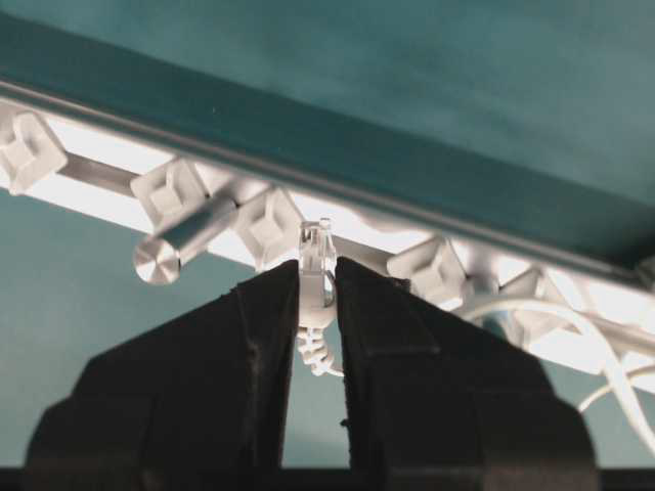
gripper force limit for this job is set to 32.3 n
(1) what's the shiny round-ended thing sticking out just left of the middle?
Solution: it's a cylindrical metal post sticking out from the rail.
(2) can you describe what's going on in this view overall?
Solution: a dark two-fingered gripper is holding a small connector with a clear tip in front of a metal rail. the rail has a row of pale diamond-shaped pieces and shiny metal posts on it. the surfaces around it are teal, and a pale cord curves across one side.
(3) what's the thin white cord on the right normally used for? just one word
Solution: connecting
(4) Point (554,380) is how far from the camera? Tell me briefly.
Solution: Along the camera's viewing axis, point (554,380) is 0.236 metres out.
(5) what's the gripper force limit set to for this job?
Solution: the gripper force limit is set to 32.3 n.
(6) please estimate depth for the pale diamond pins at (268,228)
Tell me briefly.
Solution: The pale diamond pins at (268,228) appears at a camera distance of 0.199 metres.
